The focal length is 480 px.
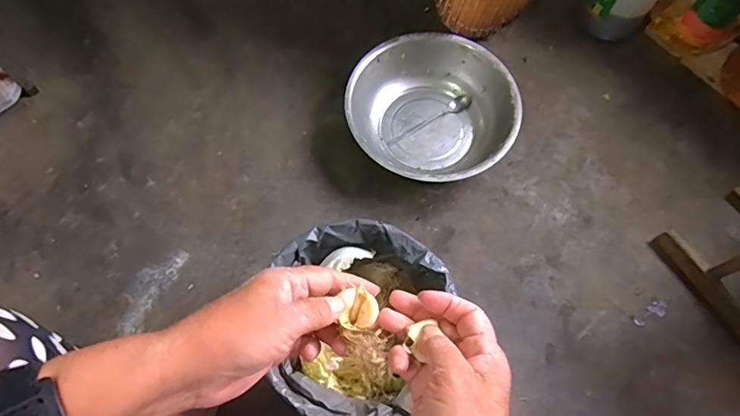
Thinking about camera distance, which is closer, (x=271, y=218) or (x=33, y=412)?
(x=33, y=412)

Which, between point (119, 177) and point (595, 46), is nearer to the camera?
point (119, 177)

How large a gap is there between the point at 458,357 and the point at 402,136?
583 millimetres

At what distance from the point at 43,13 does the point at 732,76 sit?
128.3 cm

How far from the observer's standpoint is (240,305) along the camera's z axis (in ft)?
0.915

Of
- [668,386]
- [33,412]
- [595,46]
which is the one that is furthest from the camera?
[595,46]

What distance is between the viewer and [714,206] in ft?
2.639

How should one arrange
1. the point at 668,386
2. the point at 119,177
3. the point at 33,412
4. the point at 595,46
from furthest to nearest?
the point at 595,46 → the point at 119,177 → the point at 668,386 → the point at 33,412

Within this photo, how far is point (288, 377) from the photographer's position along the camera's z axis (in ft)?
1.644

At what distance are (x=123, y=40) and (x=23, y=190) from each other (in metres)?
0.324

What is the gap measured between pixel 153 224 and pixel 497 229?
0.560 m

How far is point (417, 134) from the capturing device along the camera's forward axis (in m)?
0.843

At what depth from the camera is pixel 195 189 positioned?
80.2 cm

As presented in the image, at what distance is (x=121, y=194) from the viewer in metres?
0.789

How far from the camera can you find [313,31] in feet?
3.042

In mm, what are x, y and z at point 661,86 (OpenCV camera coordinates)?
(544, -227, 890)

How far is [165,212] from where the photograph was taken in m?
0.781

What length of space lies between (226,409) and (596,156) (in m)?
0.726

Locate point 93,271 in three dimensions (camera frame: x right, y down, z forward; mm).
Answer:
(-438, 101, 754)

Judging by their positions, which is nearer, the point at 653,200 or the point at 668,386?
the point at 668,386

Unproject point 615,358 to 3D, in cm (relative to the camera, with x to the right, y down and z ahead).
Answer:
(36.8, 22.6, 71.5)

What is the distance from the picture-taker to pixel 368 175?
81.0cm

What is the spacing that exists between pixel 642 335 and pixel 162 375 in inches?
27.99
